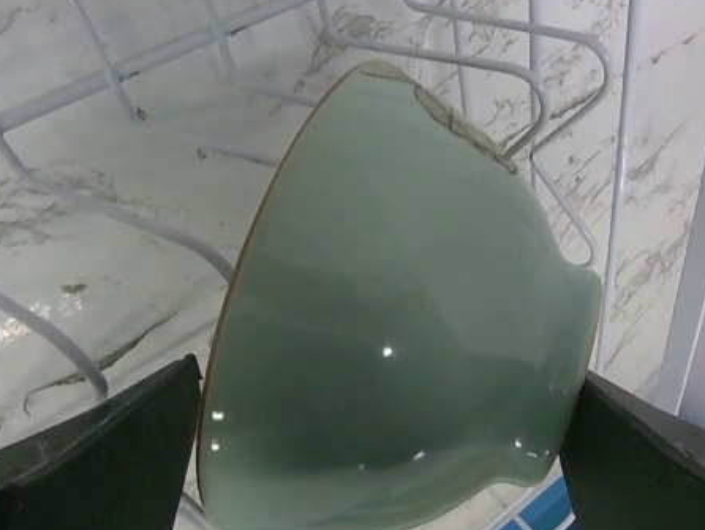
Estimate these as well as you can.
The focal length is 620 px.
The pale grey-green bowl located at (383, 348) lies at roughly 11 cm from the camera.
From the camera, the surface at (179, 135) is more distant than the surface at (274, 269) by 9 cm.
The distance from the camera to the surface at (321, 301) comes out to 11 cm.
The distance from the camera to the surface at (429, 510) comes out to 12 cm.
